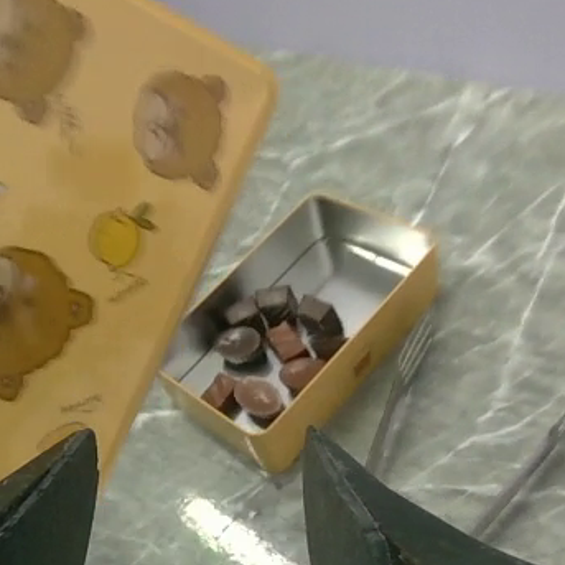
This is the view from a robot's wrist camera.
The gap between the jaw tips and the open gold rectangular tin at pixel x=356, y=387 is about 30.4 centimeters.
